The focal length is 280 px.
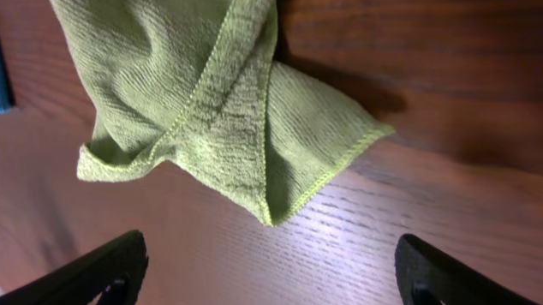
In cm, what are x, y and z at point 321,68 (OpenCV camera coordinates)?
(2.4, -4.1, 13.5)

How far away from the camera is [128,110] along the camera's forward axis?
0.150m

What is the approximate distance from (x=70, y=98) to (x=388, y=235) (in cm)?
30.4

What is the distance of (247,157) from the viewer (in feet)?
0.471

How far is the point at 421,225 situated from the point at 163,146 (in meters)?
0.134

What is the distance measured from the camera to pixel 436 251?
7.8 cm

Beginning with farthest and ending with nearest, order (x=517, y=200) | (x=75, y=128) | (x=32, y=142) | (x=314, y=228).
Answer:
(x=32, y=142) > (x=75, y=128) > (x=314, y=228) > (x=517, y=200)

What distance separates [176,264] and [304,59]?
20.0cm

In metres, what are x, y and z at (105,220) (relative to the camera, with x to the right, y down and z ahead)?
(-0.174, 0.072, 0.288)

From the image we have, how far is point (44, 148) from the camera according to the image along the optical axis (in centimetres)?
32.9

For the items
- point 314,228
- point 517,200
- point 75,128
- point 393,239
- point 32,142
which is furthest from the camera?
point 32,142

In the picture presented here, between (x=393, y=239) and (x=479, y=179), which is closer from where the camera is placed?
(x=479, y=179)

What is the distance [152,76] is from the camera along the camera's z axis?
5.23 inches

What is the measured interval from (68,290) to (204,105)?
0.093 metres

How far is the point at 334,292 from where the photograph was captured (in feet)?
0.525

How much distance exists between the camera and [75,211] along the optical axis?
1.057 ft

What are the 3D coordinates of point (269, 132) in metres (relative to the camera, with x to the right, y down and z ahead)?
(-0.001, -0.010, 0.143)

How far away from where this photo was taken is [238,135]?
0.143 m

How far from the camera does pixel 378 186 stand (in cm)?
13.3

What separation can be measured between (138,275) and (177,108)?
0.261 feet

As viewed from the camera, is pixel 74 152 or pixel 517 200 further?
pixel 74 152

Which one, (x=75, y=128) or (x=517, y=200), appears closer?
(x=517, y=200)

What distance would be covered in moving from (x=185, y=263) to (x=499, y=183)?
0.217 meters
